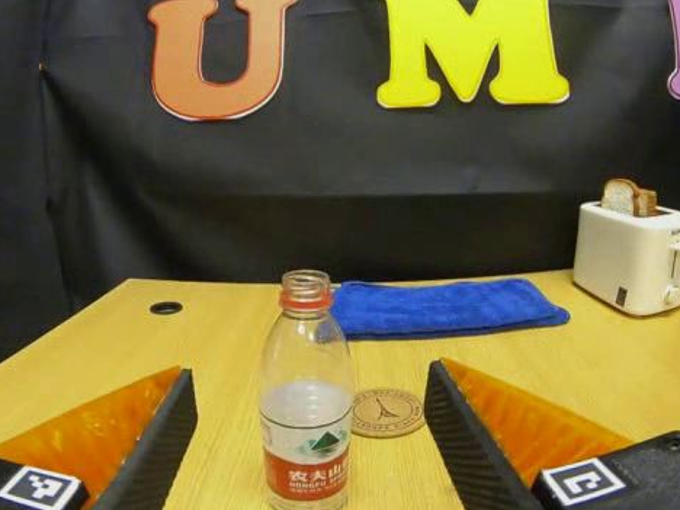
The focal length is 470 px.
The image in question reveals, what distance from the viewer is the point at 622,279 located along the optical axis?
1.901ft

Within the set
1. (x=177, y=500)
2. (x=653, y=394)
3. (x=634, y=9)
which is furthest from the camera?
(x=634, y=9)

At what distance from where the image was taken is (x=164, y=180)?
0.780m

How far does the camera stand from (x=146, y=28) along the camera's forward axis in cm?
73.6

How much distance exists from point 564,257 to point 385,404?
0.520 m

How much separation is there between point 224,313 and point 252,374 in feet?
0.638

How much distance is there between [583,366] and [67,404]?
0.553m

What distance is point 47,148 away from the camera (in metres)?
0.761

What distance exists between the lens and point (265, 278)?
0.842 meters

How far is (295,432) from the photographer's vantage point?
9.63 inches

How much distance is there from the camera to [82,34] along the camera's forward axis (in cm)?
71.6

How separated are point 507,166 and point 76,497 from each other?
2.474 ft

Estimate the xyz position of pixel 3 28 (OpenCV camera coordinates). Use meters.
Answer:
(-0.648, -0.462, 0.613)

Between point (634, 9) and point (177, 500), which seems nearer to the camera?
point (177, 500)

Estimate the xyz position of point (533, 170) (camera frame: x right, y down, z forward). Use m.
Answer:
(0.324, -0.148, 0.712)

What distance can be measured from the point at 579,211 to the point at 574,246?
7.6cm

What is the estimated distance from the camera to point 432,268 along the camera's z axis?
792mm

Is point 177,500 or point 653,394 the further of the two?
point 653,394

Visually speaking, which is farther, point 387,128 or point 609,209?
point 387,128

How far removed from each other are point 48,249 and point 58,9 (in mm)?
566

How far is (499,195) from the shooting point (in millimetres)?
727

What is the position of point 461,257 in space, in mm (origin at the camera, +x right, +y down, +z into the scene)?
(208, 10, 781)

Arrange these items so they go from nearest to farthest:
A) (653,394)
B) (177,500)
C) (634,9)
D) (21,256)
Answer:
(177,500) < (653,394) < (634,9) < (21,256)
